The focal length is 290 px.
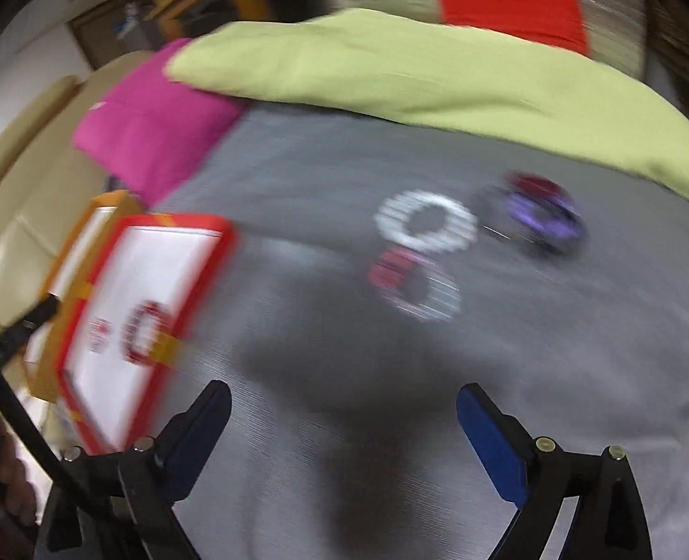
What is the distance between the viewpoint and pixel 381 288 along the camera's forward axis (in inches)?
8.06

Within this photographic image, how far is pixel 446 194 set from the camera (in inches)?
9.39

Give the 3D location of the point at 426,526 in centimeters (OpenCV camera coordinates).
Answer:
(4.7, 13.6, 11.2)

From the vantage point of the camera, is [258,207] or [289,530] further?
[258,207]

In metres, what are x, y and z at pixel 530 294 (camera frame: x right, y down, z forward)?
(0.129, 0.008, 0.171)

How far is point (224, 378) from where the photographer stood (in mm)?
193

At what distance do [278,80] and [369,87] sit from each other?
0.126 metres

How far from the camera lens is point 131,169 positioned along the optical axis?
1.157 ft

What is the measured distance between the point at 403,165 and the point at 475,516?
0.976 feet

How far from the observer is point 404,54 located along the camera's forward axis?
0.255 metres

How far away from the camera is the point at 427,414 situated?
150mm

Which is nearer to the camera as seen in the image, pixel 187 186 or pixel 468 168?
pixel 468 168

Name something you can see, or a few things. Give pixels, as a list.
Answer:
- pink-and-white bracelet (415,284)
- purple bracelet (544,214)

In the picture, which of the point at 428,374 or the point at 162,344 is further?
the point at 162,344

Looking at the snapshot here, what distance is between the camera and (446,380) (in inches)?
6.22

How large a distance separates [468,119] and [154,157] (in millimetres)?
445

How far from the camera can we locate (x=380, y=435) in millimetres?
150

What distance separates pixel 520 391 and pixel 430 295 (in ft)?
0.289
